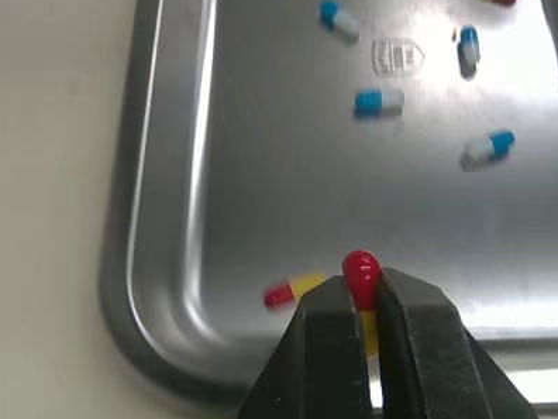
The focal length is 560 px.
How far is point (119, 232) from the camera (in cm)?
18.6
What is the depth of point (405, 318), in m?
0.08
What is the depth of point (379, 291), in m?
0.09
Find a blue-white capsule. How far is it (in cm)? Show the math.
Position in the image: (372, 102)
Opposite edges: (355, 102), (403, 102)
Size in pixels = 403 − 355 = 48 px
Physical size ≈ 2.0 cm
Depth = focal length × physical size / size in pixels = 560 × 2.0 / 48 = 23.3 cm
